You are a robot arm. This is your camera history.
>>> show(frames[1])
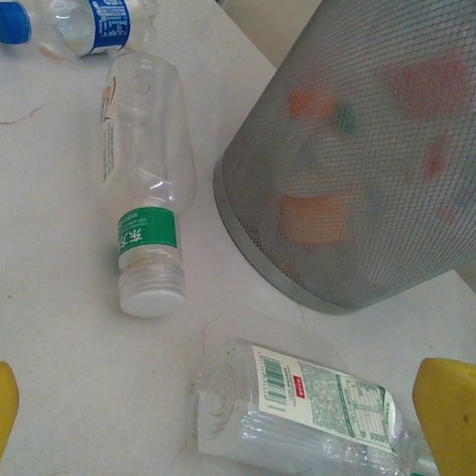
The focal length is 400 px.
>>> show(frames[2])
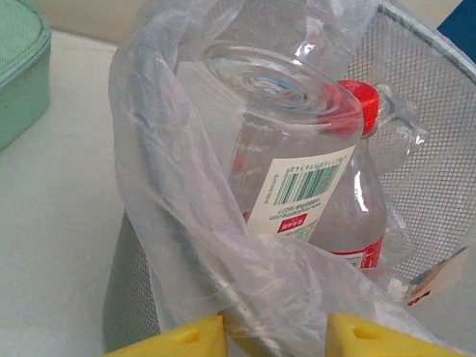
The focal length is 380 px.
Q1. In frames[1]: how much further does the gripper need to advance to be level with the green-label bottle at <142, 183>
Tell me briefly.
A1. Close to 17.9 cm.

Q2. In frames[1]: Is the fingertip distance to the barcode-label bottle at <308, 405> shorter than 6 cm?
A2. No

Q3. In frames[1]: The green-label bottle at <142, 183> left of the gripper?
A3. Yes

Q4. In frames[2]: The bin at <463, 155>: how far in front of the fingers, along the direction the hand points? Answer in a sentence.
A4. The bin at <463, 155> is 17.0 cm ahead.

